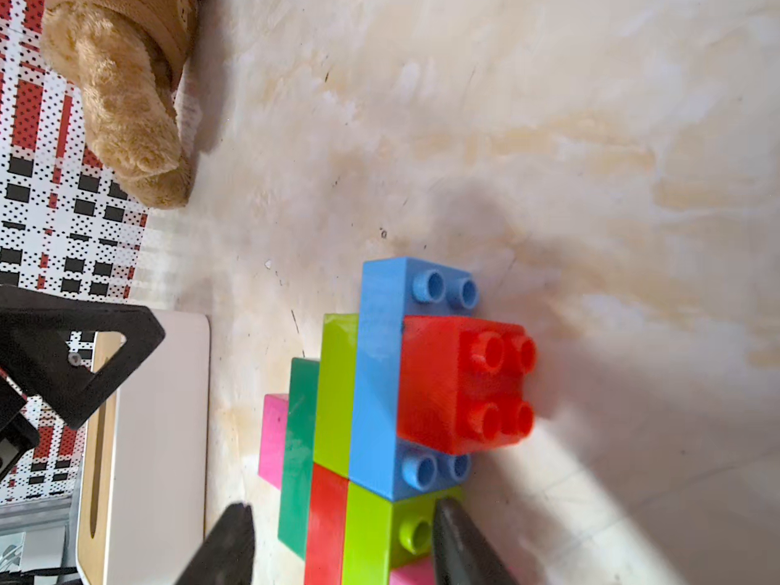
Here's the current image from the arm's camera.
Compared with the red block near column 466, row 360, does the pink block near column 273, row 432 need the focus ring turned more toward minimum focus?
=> no
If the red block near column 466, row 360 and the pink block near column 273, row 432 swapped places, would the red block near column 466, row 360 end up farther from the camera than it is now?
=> yes
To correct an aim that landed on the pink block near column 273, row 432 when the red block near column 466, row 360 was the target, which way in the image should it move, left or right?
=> right
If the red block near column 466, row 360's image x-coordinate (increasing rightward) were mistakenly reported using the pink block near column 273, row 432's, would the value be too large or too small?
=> too small
